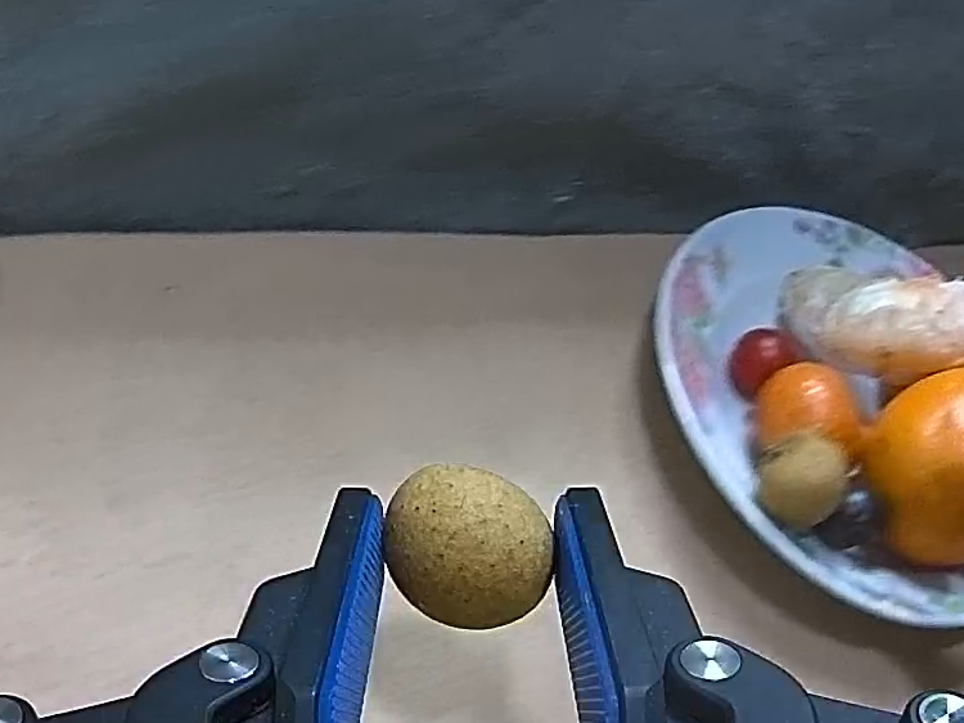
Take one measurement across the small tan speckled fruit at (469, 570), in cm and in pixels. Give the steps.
Physical size ≈ 2.5 cm
Edge pixels: (469, 466), (469, 631)
Size in pixels = 631 − 466 = 165 px
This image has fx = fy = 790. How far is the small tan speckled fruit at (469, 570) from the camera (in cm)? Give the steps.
Depth = focal length × physical size / size in pixels = 790 × 2.5 / 165 = 12.0 cm
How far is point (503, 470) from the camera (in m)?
0.23
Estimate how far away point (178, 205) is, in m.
0.25
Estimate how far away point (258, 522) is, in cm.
19.3
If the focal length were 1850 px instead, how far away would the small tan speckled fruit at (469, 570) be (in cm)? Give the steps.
Depth = focal length × physical size / size in pixels = 1850 × 2.5 / 165 = 28.0 cm
